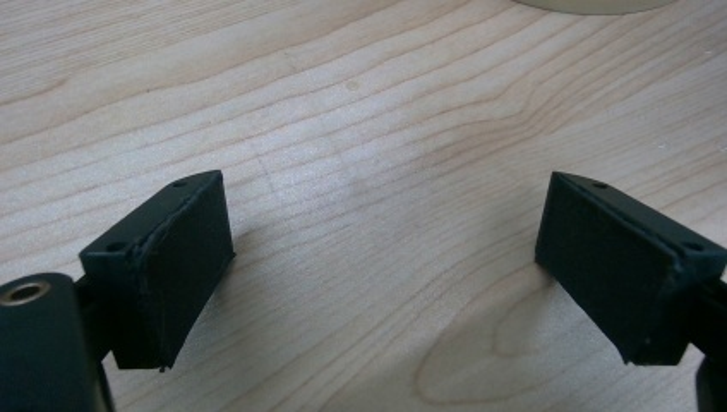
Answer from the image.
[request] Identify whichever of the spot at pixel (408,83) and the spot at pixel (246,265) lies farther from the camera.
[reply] spot at pixel (408,83)
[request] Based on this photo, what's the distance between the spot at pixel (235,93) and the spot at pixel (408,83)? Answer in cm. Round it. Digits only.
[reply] 6
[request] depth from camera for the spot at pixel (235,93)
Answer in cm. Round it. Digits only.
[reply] 12
